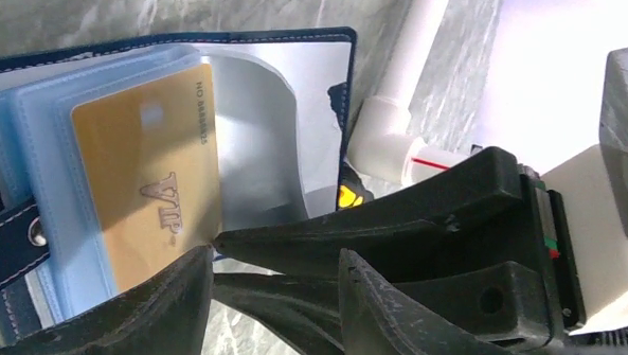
depth to the point at (20, 223): 12.2 cm.
distance from camera to the point at (197, 211): 18.4 cm.
viewer distance to the point at (299, 290): 16.8 cm.
